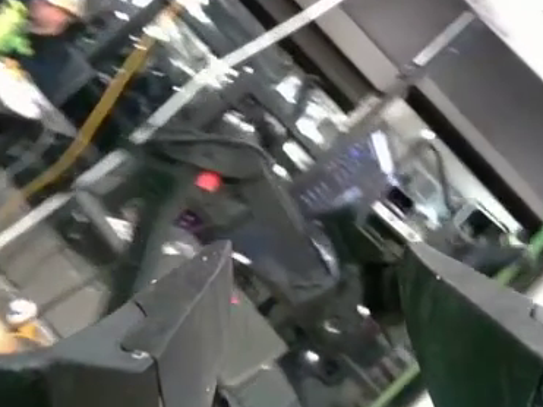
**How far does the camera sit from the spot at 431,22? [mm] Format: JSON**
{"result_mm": 3136}

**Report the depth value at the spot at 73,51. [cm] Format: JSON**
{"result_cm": 269.1}

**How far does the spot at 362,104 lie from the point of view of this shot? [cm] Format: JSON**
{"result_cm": 316.6}

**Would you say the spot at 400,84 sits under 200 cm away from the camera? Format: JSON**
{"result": false}

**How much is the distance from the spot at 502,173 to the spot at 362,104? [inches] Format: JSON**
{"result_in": 40.9}

